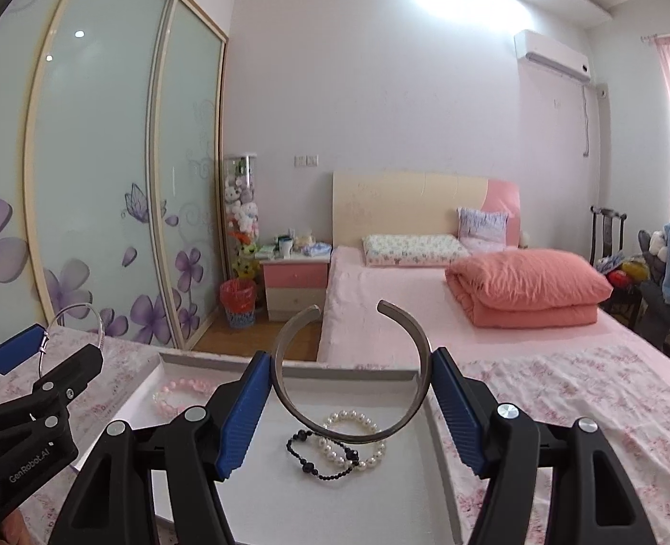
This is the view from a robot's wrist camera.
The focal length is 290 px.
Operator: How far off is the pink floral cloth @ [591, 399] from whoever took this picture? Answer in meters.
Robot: 0.24
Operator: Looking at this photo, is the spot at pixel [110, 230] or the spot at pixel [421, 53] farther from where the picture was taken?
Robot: spot at pixel [421, 53]
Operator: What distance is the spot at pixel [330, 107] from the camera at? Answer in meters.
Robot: 1.94
